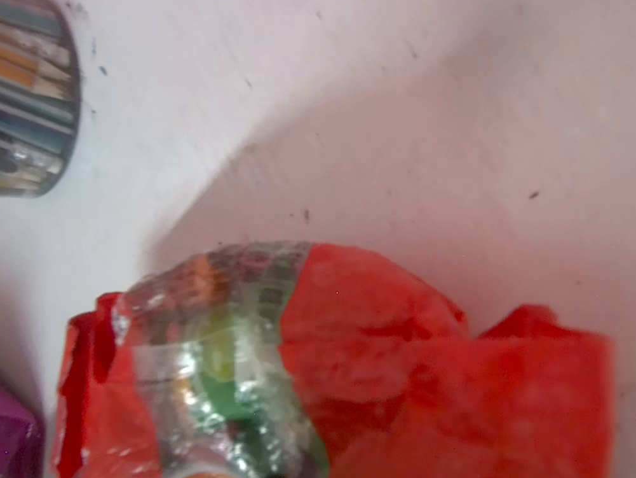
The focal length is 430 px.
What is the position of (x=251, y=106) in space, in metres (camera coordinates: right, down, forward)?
(-0.020, -0.038, 0.137)

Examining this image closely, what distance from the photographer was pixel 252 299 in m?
0.09

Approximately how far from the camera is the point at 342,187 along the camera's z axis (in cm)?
11.9

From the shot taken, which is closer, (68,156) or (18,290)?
(68,156)

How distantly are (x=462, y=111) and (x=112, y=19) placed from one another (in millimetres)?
147

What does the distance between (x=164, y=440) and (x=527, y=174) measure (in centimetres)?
9.4

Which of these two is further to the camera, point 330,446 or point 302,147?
point 302,147

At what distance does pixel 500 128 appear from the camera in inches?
3.69

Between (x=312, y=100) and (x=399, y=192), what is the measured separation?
0.120 ft

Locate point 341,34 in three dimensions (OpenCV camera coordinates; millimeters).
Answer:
(7, -51, 117)

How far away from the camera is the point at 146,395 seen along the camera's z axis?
97 millimetres

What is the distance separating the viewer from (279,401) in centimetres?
7.6

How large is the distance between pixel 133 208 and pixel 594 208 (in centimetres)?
16.0

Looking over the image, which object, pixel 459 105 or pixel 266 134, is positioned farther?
pixel 266 134

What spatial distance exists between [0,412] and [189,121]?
0.17m

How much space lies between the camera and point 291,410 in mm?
74

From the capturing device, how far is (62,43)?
19.3 cm

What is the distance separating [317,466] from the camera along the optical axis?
0.07 m

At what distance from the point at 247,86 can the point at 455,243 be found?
0.08 metres

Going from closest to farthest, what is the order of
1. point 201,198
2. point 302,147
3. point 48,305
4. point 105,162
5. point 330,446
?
point 330,446 < point 302,147 < point 201,198 < point 105,162 < point 48,305

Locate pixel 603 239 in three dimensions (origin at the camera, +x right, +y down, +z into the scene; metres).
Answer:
(0.060, 0.000, 0.082)

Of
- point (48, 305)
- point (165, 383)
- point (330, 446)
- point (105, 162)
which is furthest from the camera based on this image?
point (48, 305)

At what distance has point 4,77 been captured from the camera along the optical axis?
177mm
